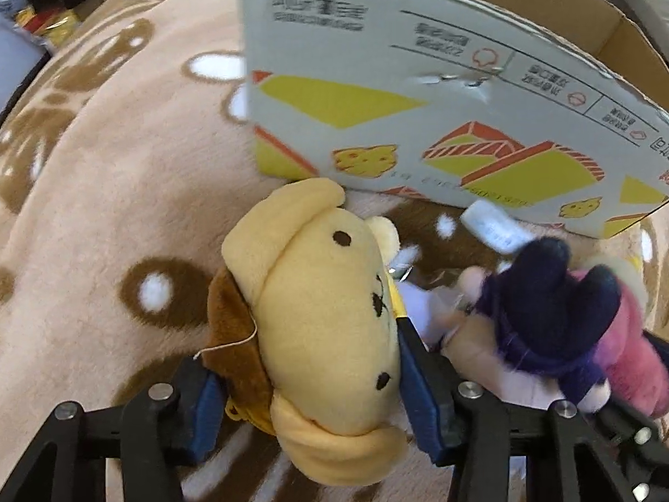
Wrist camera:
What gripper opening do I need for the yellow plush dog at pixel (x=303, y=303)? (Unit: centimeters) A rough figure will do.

6 centimeters, roughly.

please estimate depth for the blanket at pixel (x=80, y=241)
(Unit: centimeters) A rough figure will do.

About 15 centimeters.

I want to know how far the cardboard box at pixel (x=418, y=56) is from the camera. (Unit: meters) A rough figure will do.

I'd estimate 0.09 meters.

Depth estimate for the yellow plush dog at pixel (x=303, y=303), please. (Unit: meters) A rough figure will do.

0.10 meters or so.

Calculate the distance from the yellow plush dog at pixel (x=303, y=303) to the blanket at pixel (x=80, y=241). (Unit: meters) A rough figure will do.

Best guess: 0.14 meters.

